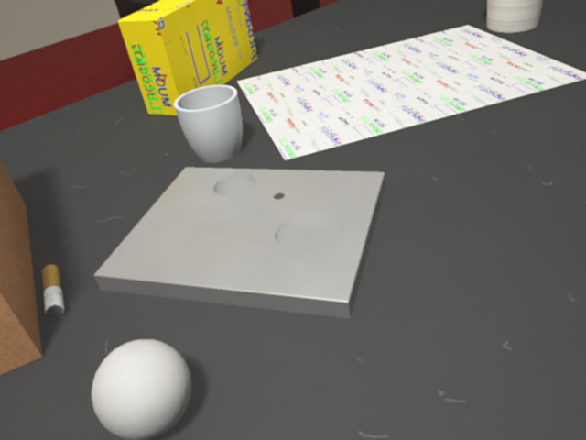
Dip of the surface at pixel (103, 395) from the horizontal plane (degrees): 49
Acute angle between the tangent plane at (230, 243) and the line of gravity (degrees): 90
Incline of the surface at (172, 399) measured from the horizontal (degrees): 76
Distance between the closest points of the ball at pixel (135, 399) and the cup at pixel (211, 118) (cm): 21.6
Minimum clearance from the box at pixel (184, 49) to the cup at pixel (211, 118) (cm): 7.5
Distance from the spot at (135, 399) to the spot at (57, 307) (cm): 12.4
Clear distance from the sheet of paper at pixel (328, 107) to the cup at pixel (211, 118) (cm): 2.8
